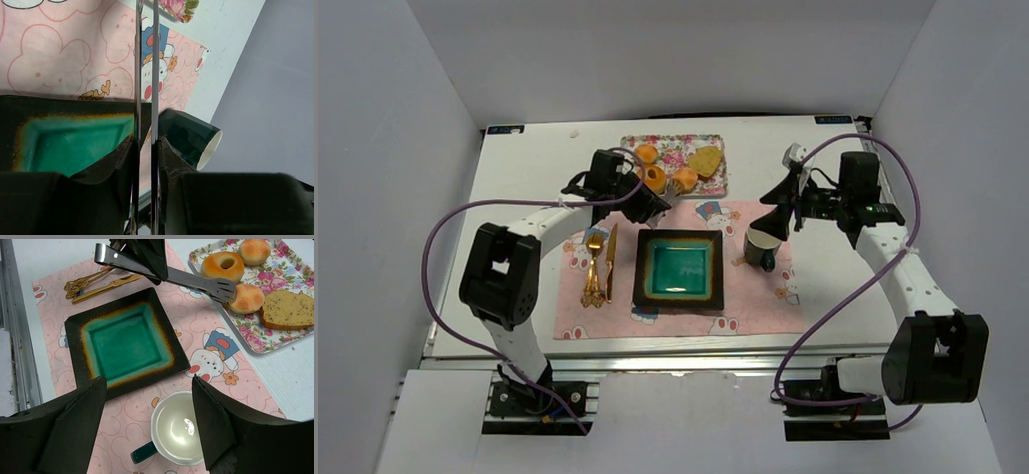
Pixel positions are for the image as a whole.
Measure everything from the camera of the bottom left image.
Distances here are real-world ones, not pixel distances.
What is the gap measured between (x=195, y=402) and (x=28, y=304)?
509 mm

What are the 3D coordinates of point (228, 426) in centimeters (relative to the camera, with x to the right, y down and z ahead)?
(2.9, 2.7, 7.8)

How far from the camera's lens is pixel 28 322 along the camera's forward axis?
449 mm

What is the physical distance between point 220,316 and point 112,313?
0.750 feet

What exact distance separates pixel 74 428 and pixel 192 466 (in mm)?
274

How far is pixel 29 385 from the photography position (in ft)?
1.289

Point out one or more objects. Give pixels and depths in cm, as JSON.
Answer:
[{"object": "mug", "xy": [177, 429], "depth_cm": 31.2}, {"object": "floral tray", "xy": [255, 343], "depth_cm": 36.9}, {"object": "bread roll", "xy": [248, 298], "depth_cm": 36.4}]

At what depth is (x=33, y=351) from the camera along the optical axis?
41.8 centimetres

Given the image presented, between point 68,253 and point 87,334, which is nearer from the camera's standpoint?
point 87,334

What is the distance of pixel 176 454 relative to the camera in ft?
0.704

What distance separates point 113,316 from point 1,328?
28.0cm

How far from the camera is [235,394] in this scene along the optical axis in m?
0.338

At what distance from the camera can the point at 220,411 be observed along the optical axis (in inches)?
3.37

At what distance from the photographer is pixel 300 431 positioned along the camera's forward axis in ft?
0.144

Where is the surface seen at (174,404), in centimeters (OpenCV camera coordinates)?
(2.4, 6.2, 26.3)

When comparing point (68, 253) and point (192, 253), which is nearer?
point (192, 253)

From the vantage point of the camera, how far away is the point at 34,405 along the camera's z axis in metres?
0.377

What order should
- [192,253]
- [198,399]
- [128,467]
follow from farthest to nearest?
[192,253]
[128,467]
[198,399]
